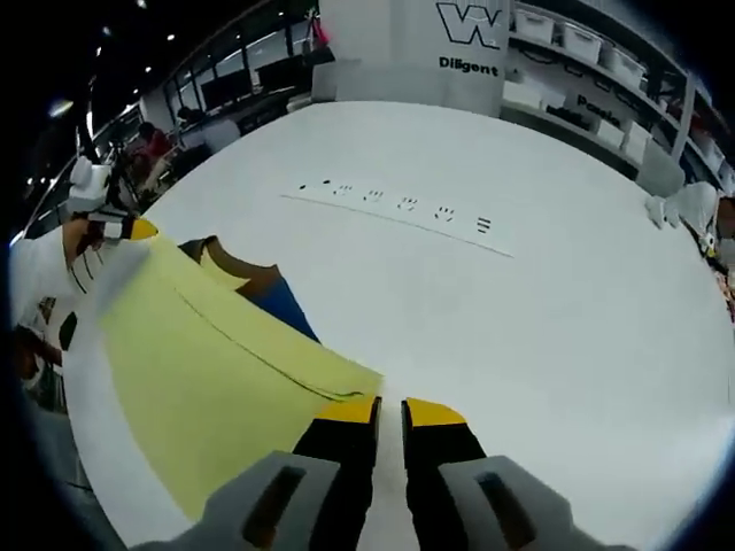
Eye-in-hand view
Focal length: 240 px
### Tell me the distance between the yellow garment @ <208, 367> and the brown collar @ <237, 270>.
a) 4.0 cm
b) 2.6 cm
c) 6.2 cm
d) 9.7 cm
d) 9.7 cm

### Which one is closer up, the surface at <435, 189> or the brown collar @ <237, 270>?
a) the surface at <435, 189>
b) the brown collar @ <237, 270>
b) the brown collar @ <237, 270>

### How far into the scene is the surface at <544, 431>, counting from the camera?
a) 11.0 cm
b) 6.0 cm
a) 11.0 cm

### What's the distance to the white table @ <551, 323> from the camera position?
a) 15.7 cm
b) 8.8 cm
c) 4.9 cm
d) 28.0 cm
a) 15.7 cm

